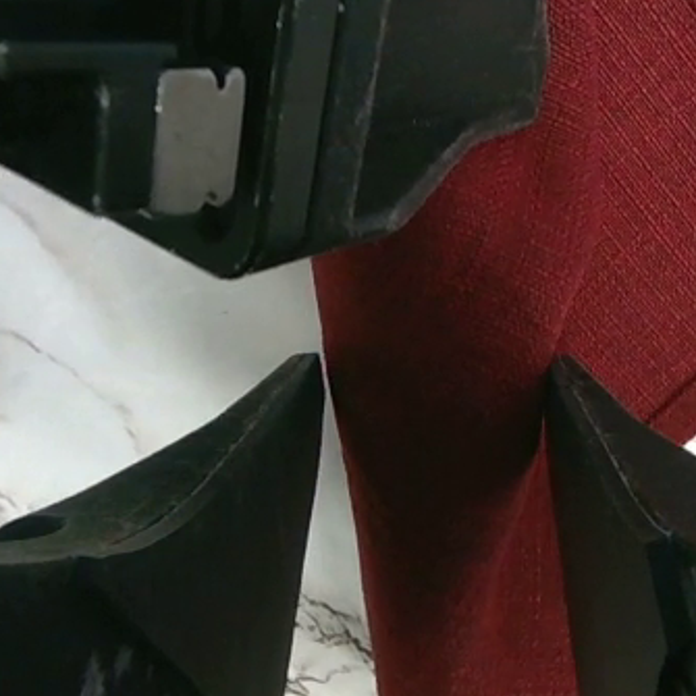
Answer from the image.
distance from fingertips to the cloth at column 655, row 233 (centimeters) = 6
